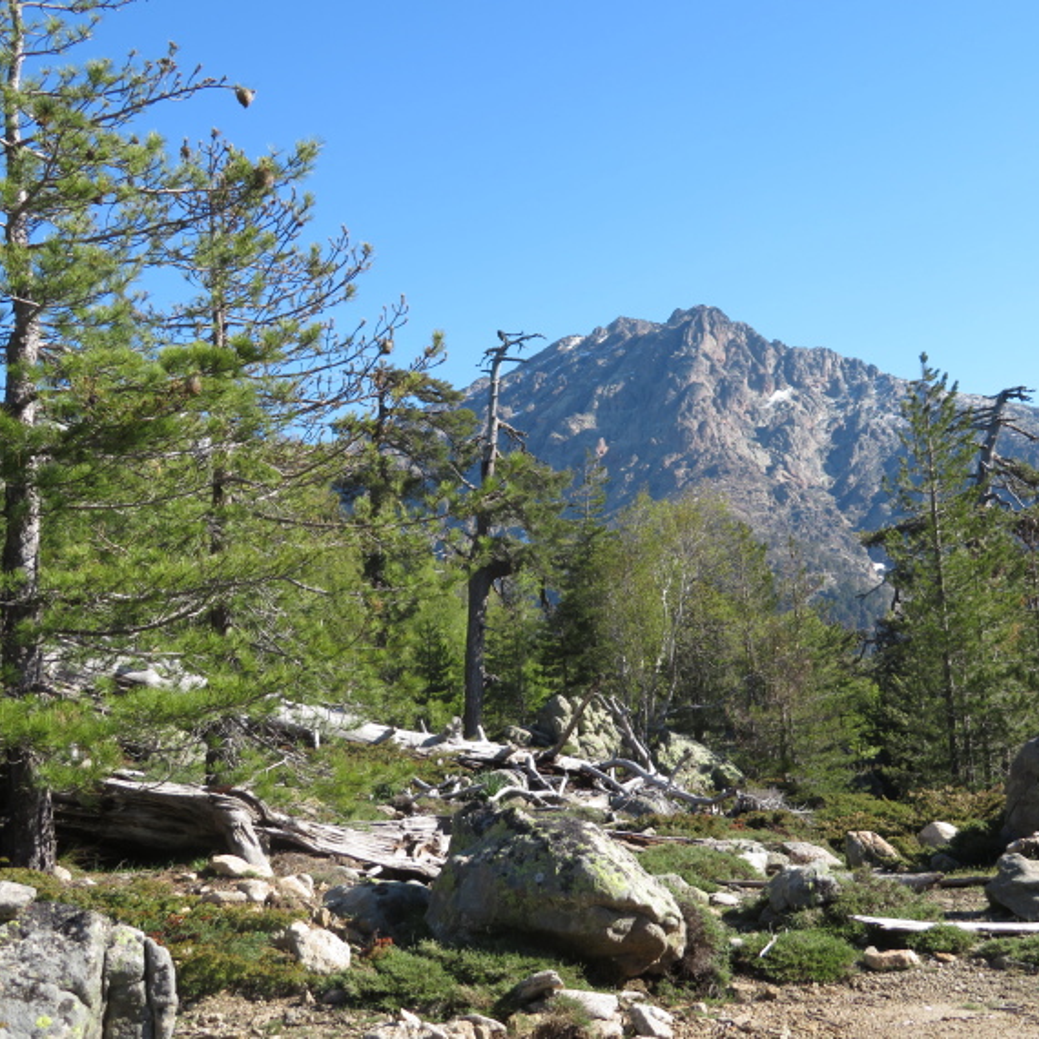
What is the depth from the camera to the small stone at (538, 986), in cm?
633.2
